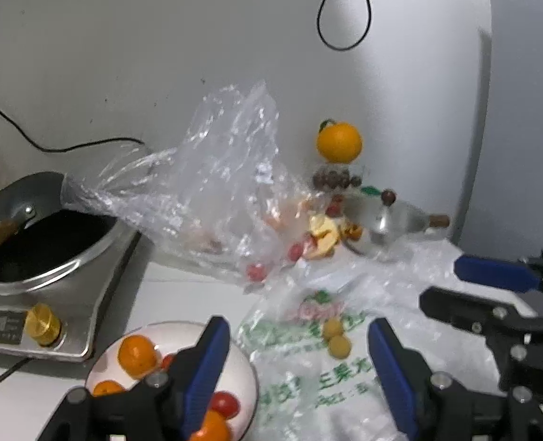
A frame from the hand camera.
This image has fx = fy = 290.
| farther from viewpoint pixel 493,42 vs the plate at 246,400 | Pixel 493,42 |
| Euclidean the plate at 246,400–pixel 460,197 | 99.3cm |
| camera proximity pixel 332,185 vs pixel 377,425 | Pixel 377,425 |
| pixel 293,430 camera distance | 20.9cm |
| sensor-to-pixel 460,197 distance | 87.9cm |
